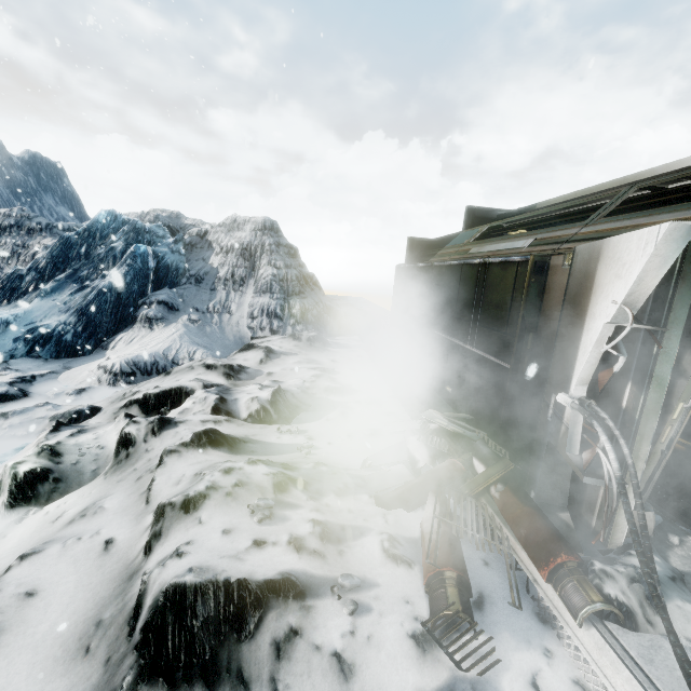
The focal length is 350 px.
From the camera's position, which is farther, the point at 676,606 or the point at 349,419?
the point at 349,419

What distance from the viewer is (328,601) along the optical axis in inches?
103

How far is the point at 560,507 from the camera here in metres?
3.51

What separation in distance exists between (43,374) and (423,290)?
10.3 meters

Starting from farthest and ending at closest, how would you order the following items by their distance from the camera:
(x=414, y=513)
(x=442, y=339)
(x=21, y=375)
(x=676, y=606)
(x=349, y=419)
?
(x=21, y=375) > (x=442, y=339) > (x=349, y=419) > (x=414, y=513) > (x=676, y=606)

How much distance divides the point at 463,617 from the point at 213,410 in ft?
15.2

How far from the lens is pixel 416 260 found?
10398mm

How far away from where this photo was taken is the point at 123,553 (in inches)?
126

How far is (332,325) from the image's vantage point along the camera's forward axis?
14.4m

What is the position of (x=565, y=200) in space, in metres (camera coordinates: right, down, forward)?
(5.20, -3.44, 8.18)

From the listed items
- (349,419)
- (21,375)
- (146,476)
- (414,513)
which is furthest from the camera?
(21,375)

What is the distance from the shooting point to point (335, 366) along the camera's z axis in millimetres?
9539

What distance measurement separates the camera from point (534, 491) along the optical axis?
3631 millimetres

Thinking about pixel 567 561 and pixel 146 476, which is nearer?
pixel 567 561

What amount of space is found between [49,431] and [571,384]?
7600 mm

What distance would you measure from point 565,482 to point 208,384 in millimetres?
6379

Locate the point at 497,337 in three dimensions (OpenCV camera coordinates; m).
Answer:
(2.19, -0.12, 5.00)

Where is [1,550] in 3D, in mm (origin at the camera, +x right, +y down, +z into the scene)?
(-3872, 2304, 3891)

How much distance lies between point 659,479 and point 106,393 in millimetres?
11539

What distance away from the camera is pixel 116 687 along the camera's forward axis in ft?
7.38

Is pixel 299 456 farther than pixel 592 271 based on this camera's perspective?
Yes

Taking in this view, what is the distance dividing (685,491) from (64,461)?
9029 millimetres

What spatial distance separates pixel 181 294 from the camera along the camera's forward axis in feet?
45.2
